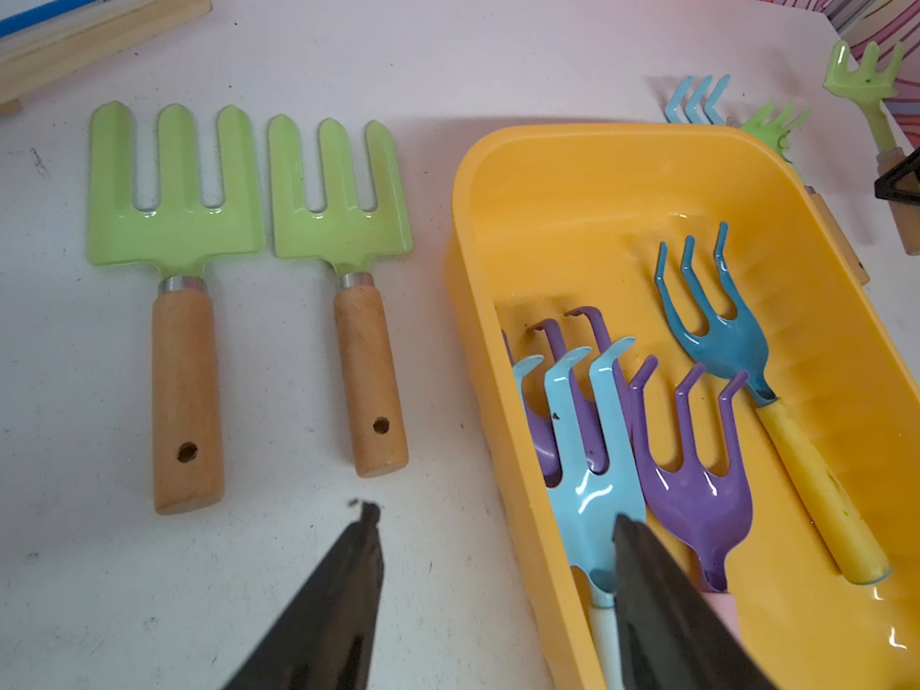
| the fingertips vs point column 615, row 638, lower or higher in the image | Higher |
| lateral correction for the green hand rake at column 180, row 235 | Left |
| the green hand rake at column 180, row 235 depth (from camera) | 9 inches |
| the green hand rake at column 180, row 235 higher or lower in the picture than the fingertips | Higher |
